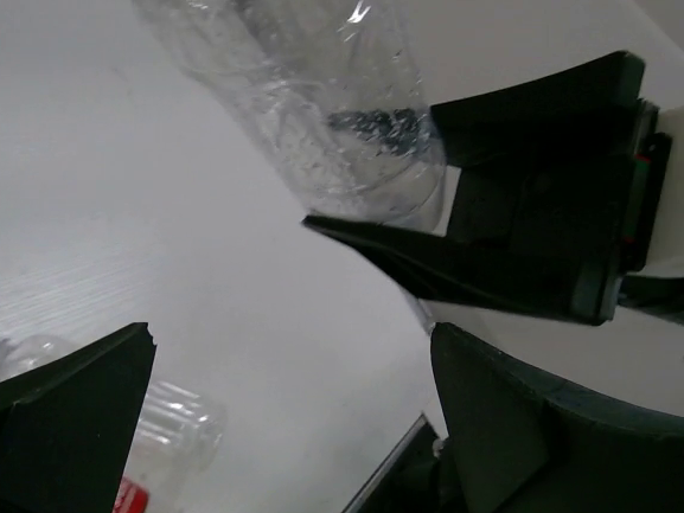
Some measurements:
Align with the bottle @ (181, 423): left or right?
left

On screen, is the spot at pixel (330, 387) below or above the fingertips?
The spot at pixel (330, 387) appears below the fingertips in the image.

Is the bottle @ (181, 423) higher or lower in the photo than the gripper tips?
The bottle @ (181, 423) is lower in the photo.

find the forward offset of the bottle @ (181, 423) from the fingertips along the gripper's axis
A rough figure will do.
About 9 centimetres along the axis.

